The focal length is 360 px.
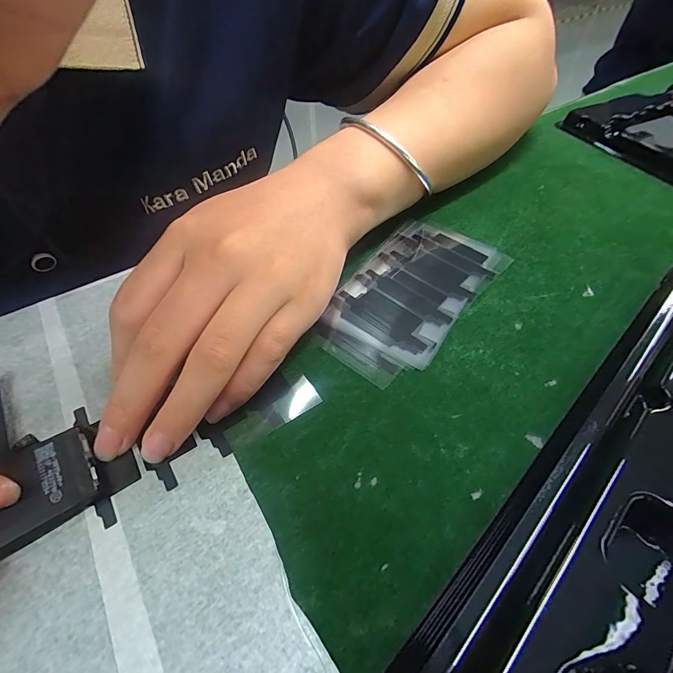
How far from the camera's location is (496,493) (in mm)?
125

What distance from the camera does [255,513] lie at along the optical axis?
0.12 m

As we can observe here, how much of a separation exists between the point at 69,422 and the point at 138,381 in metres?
0.04

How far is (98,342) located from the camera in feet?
0.55

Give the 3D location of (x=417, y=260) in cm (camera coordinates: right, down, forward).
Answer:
(4.5, -4.3, 20.1)

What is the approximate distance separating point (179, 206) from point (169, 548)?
6.74 inches

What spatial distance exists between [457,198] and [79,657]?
271 millimetres

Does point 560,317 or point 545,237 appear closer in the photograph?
point 560,317

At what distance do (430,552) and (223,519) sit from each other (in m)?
0.07

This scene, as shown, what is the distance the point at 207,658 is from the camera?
10.1cm

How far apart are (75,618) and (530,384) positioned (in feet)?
0.58

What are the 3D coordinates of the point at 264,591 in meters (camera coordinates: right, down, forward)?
(-0.022, 0.078, 0.110)

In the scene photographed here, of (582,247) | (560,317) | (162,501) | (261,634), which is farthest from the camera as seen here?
(582,247)

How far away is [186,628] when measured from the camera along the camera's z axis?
10.5cm

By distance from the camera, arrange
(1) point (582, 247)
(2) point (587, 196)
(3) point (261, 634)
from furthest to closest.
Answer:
(2) point (587, 196) > (1) point (582, 247) > (3) point (261, 634)

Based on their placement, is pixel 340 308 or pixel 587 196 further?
pixel 587 196

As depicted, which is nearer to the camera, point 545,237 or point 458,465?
point 458,465

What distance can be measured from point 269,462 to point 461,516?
0.07 m

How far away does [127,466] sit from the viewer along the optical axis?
0.13 m

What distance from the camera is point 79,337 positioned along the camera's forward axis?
0.17 metres

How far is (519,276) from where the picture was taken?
0.19 metres

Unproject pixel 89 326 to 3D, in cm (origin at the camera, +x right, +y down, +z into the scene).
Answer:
(-11.9, -0.5, 17.3)

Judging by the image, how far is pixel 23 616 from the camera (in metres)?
0.11
